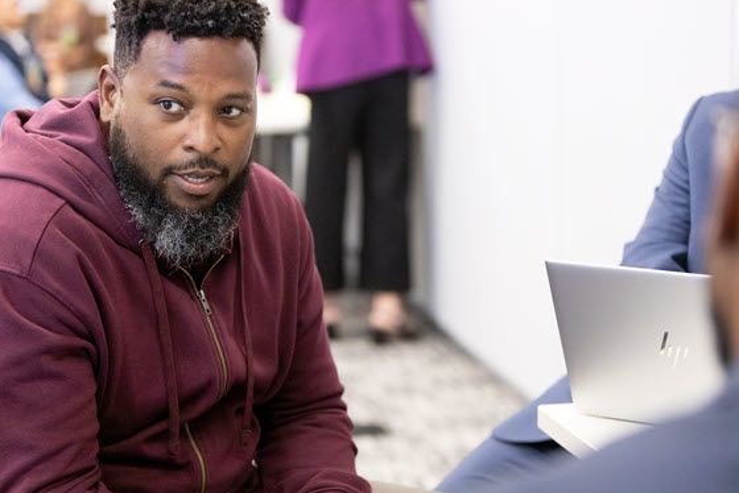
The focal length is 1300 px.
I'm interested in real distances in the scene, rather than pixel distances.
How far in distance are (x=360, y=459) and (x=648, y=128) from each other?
1.18m

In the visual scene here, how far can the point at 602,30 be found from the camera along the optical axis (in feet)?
10.7

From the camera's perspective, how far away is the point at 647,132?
3.02 meters

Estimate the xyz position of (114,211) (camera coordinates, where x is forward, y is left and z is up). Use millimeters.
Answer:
(1637, 322, 44)

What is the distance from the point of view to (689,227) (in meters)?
2.12

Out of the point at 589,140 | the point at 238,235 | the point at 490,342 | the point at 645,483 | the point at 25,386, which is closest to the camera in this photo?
the point at 645,483

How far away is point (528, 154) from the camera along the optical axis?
3791mm

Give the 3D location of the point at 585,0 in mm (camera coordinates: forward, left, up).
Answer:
(3336, -551, 629)

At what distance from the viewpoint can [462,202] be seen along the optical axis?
4478mm

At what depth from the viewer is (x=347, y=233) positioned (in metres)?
5.98

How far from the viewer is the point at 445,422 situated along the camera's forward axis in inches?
151

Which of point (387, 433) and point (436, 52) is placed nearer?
point (387, 433)

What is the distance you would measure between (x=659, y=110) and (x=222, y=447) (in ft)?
5.23

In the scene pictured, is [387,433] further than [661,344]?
Yes

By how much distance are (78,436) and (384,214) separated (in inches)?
131

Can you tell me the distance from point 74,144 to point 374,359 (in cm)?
295

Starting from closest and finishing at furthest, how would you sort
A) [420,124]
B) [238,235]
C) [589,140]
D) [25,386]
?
[25,386]
[238,235]
[589,140]
[420,124]

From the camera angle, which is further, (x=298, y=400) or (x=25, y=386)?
(x=298, y=400)

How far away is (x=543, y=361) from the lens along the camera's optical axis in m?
3.70

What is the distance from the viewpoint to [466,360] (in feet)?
14.7

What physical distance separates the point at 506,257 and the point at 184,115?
245cm

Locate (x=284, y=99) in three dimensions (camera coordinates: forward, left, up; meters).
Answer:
(5.27, 0.34, 0.60)

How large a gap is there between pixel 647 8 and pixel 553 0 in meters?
0.57
